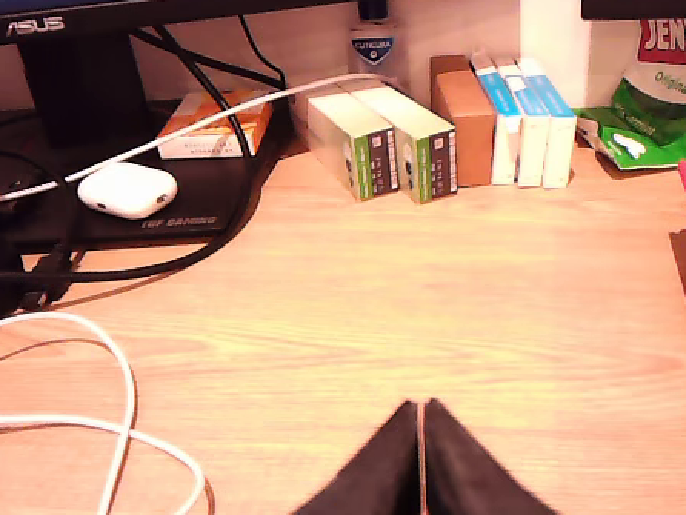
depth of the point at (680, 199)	17.8in
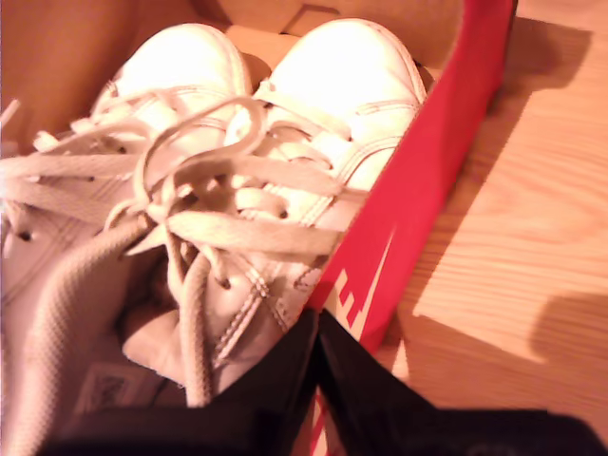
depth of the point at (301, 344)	4.1in
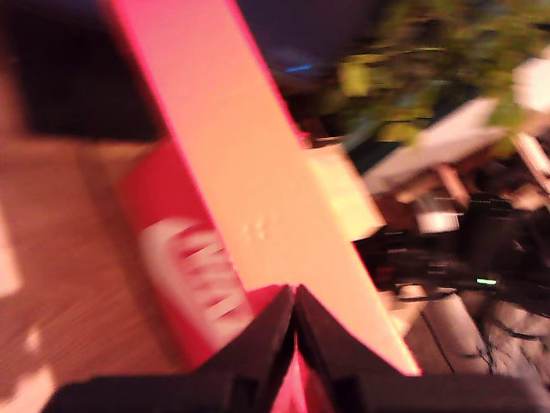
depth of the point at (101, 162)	16.6in
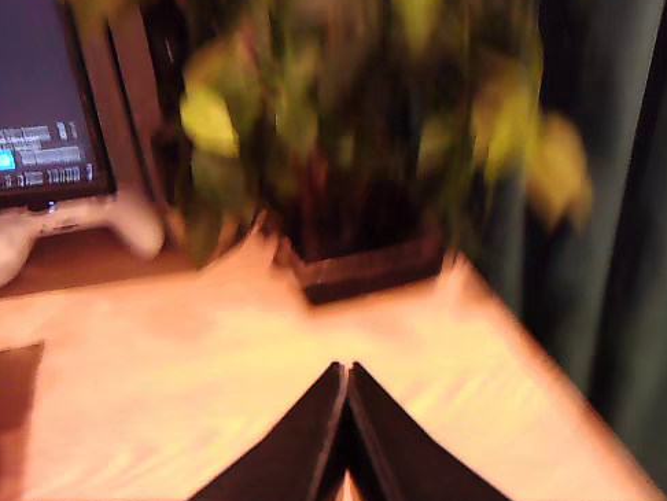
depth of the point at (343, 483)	4.7in
